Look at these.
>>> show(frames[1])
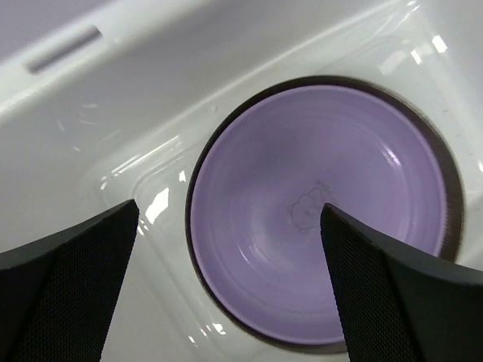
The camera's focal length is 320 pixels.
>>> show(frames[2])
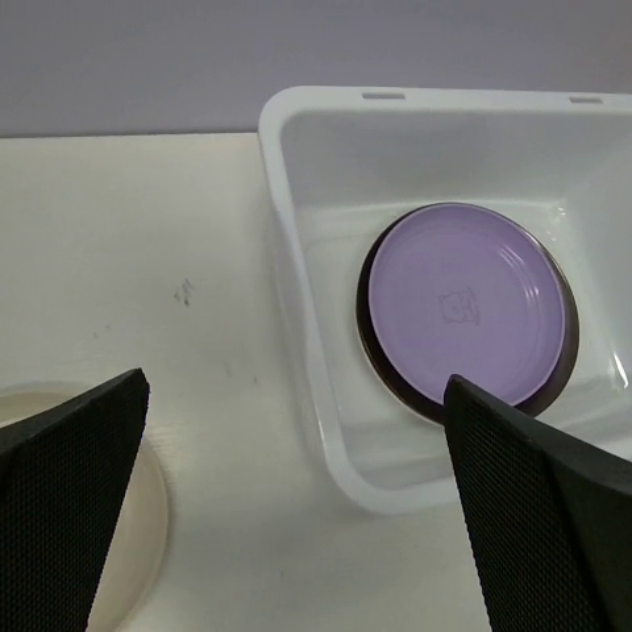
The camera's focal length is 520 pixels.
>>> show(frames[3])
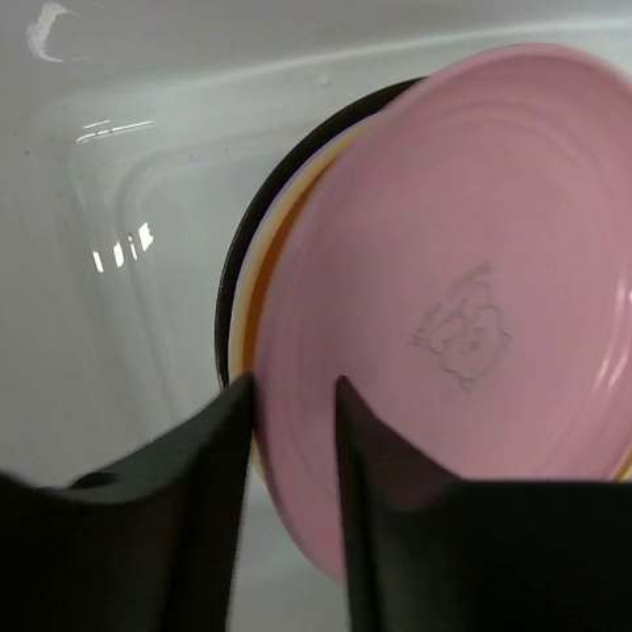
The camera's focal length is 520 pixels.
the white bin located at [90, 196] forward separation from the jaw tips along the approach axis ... 113 mm.
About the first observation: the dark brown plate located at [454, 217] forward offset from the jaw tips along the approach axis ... 48 mm.
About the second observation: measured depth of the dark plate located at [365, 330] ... 449 mm.
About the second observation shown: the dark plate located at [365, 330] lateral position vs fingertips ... 49 mm to the right.
